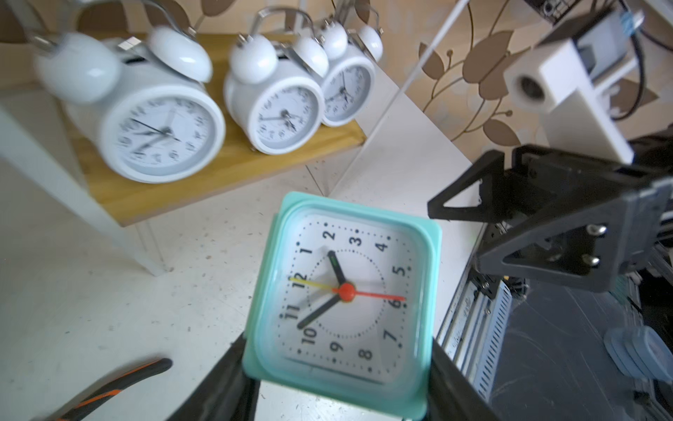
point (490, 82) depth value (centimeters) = 64.2
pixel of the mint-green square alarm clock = (346, 292)
